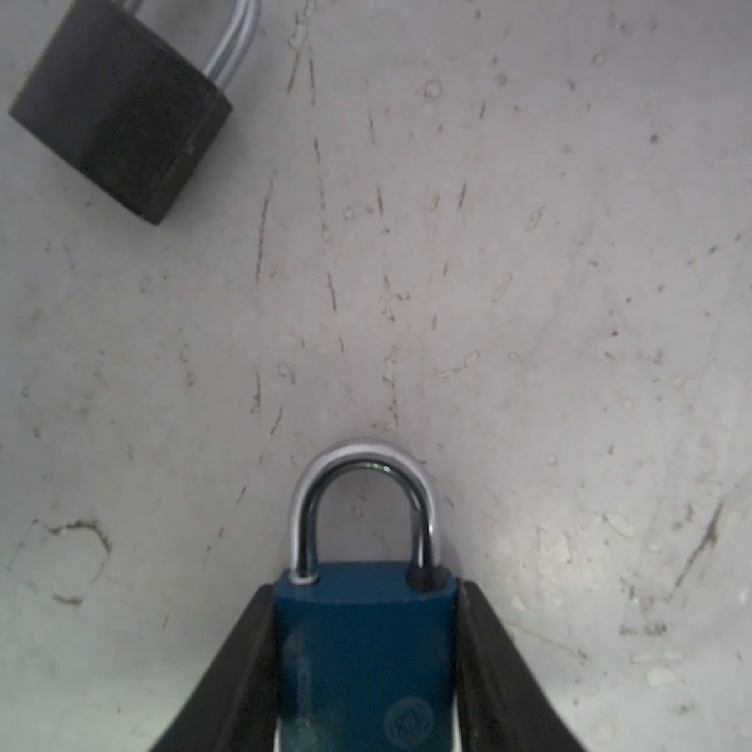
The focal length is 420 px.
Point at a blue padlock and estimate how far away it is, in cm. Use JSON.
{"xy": [365, 617], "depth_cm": 7.9}
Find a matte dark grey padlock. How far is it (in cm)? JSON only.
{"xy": [126, 111], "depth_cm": 7.9}
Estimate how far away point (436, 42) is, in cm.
8.7
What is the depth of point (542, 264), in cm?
9.0
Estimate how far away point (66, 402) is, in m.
0.096
